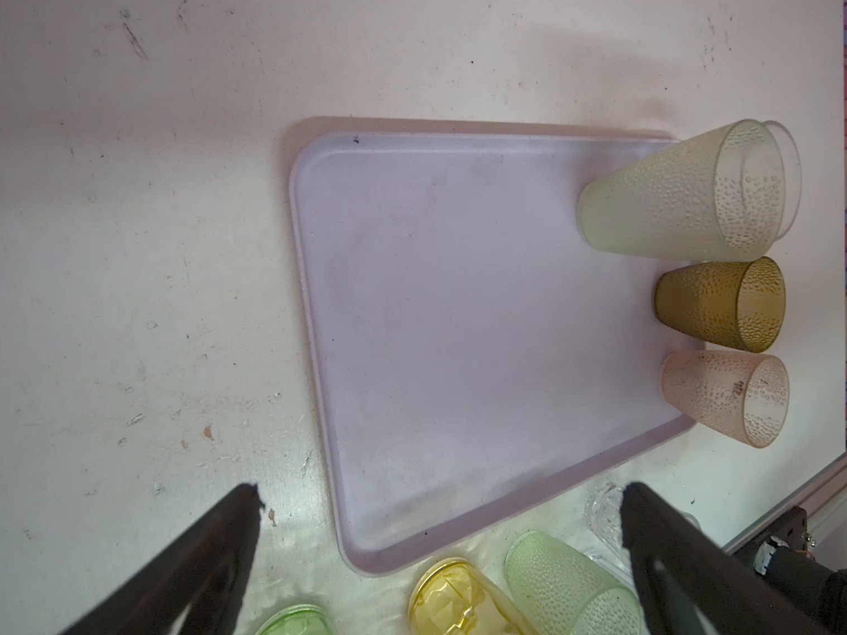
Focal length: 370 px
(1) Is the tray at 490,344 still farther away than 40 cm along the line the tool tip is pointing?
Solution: No.
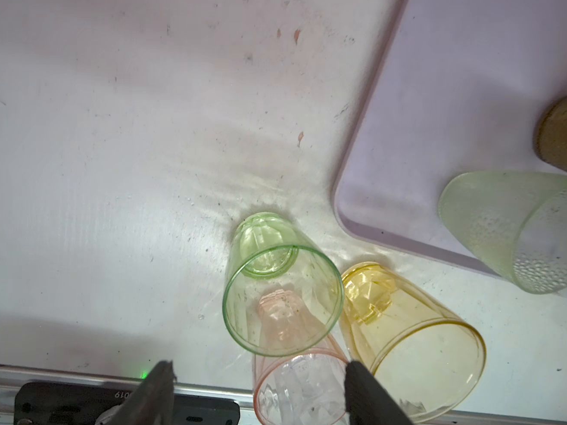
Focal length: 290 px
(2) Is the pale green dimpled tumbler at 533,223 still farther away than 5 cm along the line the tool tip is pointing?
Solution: Yes.
